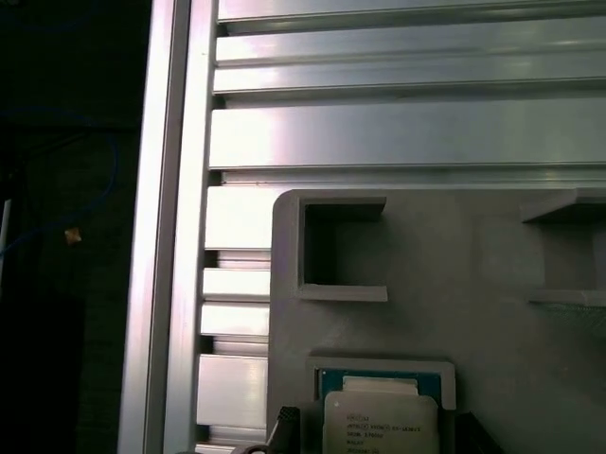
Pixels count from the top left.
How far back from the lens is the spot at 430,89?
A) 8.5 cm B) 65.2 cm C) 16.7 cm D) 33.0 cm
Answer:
C)
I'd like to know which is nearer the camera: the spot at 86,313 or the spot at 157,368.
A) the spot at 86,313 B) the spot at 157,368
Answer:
B)
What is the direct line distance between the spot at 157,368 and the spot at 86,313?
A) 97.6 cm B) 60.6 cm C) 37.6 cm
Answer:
A)
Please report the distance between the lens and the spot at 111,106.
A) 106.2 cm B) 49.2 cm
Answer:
A)
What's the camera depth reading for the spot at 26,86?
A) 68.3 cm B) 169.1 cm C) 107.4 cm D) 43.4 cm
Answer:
C)
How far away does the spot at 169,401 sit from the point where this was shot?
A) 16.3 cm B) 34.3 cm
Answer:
A)
